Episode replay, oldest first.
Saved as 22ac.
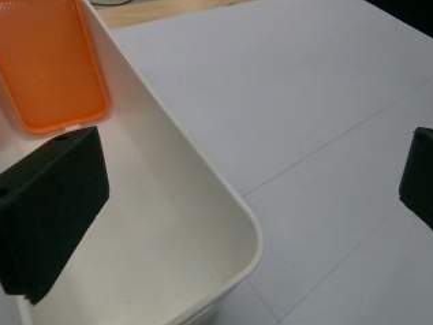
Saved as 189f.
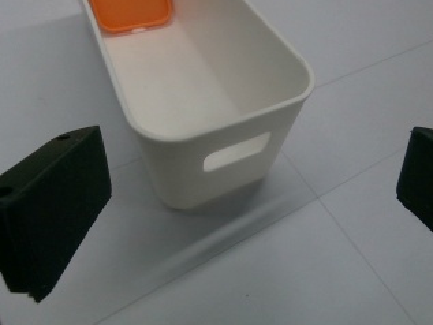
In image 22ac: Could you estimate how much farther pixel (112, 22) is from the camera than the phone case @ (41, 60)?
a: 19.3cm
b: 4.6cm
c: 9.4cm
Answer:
a
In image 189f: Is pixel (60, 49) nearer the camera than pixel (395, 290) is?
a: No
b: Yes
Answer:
a
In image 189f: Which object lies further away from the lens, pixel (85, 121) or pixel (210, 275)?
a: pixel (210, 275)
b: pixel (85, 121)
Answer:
b
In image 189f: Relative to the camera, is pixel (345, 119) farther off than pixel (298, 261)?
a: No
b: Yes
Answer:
b
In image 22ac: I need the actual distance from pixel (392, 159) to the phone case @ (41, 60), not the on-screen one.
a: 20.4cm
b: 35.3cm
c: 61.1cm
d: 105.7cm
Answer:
b
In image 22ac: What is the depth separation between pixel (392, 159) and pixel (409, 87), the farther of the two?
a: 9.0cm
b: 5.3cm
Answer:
a
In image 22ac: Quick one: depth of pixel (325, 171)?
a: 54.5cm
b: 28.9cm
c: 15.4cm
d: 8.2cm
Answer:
b
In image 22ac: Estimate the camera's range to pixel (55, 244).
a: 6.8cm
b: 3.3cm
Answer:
a
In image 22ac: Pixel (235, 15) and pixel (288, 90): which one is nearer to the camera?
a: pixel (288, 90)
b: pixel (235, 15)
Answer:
a
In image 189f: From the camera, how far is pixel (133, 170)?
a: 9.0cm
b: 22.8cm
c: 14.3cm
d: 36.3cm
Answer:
b
